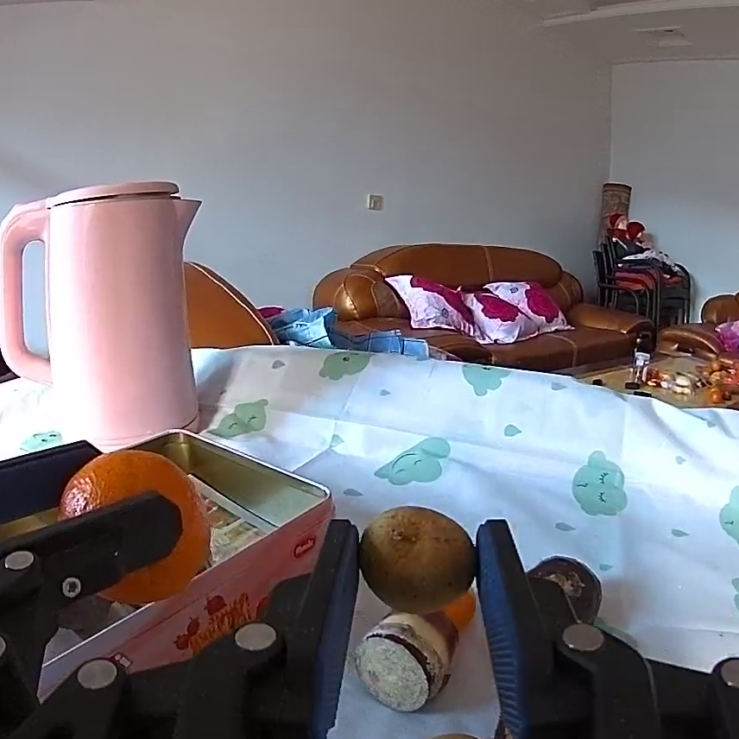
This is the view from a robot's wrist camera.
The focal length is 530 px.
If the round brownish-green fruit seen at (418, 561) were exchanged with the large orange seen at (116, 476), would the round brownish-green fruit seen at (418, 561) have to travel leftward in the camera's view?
yes
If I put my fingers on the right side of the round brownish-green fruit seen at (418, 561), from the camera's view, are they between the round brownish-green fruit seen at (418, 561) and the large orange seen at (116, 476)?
no
